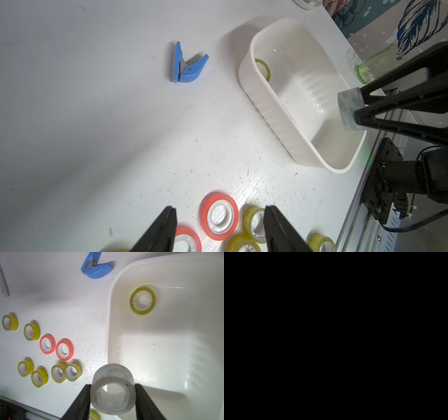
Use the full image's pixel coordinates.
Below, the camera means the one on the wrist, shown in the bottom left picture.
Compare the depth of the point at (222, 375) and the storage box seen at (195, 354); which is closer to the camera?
The point at (222, 375)
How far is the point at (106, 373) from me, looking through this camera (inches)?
3 in
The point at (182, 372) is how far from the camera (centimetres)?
19 cm
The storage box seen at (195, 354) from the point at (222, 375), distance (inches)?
2 in
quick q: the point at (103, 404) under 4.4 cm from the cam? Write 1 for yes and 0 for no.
0
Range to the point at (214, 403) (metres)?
0.15 m
